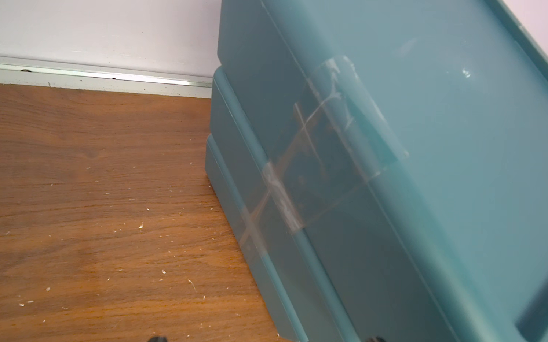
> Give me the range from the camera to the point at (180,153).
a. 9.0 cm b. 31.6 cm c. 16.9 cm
b
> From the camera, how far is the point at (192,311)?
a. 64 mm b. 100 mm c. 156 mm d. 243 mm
d
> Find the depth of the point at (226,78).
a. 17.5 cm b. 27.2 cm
a
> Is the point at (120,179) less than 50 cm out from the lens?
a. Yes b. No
a
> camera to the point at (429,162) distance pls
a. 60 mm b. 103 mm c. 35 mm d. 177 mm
b
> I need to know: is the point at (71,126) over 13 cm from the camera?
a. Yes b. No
a
